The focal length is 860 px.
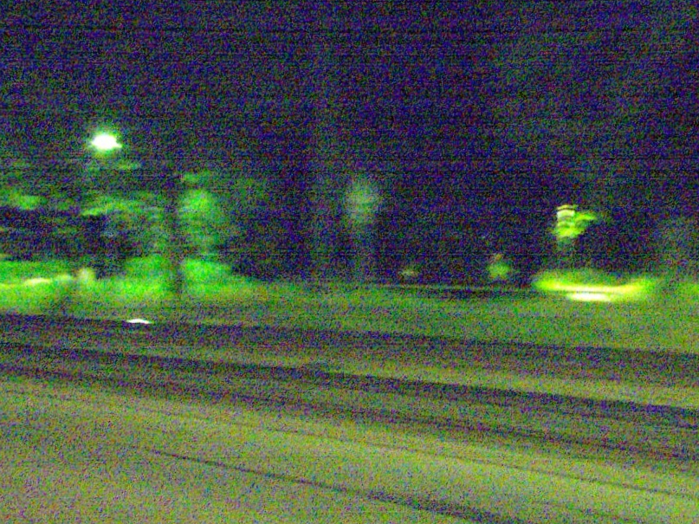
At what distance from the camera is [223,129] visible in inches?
850

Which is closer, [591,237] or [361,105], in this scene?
[361,105]

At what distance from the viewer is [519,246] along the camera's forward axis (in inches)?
1406

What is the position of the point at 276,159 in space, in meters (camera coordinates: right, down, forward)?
(-3.13, -4.34, 38.02)

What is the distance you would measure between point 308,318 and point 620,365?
319 inches

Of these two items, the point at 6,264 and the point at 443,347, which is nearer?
the point at 443,347

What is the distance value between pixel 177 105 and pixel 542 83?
359 inches

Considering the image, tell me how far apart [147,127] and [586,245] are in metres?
33.3

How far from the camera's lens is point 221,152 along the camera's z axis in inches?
879

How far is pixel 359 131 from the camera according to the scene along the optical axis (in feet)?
97.2

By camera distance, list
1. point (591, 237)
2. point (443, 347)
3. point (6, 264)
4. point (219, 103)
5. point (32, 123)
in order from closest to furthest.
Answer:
point (443, 347), point (219, 103), point (32, 123), point (6, 264), point (591, 237)

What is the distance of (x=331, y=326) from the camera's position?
18331 mm

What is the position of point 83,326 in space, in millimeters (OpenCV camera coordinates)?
(-6160, 1448, 20629)

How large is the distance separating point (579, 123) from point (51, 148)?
15181 millimetres

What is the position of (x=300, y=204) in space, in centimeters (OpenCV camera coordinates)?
(-202, -239, 3741)

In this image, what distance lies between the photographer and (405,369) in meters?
13.0

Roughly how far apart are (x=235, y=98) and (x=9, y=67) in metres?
7.25

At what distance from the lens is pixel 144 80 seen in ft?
76.7

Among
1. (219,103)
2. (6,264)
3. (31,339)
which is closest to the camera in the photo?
(31,339)

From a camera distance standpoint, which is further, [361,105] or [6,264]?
[6,264]

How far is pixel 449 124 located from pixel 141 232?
87.2 feet

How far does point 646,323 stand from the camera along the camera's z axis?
14.5 m

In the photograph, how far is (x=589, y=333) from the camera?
15.4 metres
